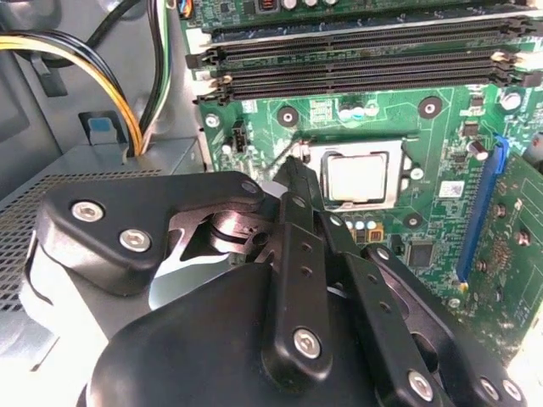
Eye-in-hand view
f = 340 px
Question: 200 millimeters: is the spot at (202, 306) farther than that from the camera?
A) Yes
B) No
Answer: B

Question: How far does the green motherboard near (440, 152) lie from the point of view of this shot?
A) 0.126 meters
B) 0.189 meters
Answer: B

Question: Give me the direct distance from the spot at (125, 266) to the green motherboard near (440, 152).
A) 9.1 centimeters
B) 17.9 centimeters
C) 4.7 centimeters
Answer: B

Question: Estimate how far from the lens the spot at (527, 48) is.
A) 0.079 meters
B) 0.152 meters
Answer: B

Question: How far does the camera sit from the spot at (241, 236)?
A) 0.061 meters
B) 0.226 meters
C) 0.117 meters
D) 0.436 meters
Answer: C

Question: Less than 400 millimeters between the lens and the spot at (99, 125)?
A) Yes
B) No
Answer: A

